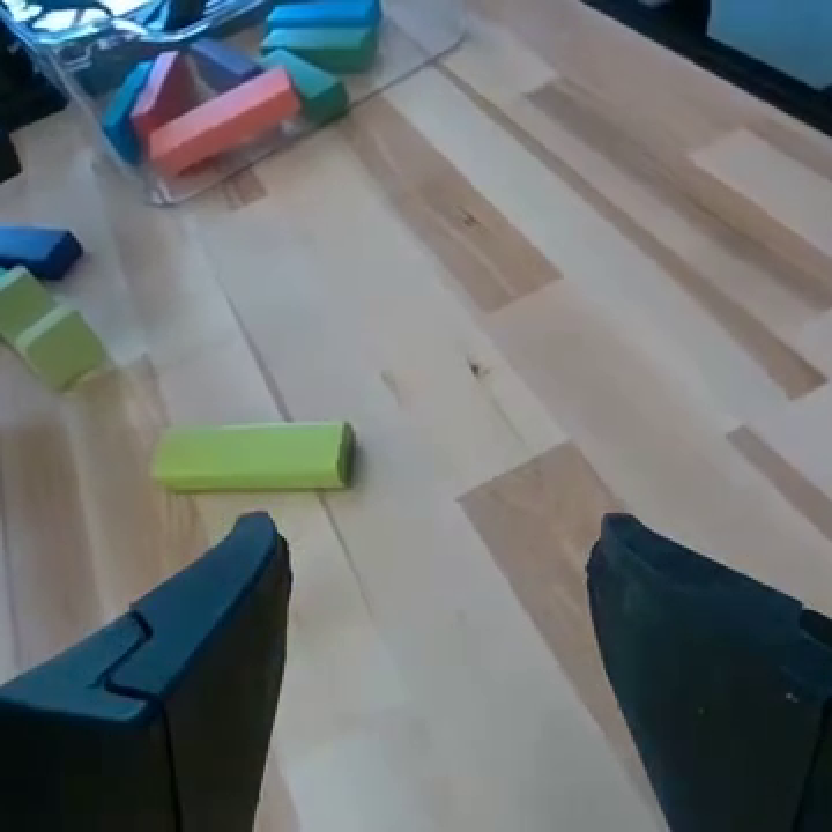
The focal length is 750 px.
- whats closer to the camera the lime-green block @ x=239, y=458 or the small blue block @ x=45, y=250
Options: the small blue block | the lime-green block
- the lime-green block
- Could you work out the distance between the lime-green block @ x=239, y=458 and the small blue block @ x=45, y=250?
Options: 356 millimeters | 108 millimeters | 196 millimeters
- 196 millimeters
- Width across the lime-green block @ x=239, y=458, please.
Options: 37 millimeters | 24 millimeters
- 24 millimeters
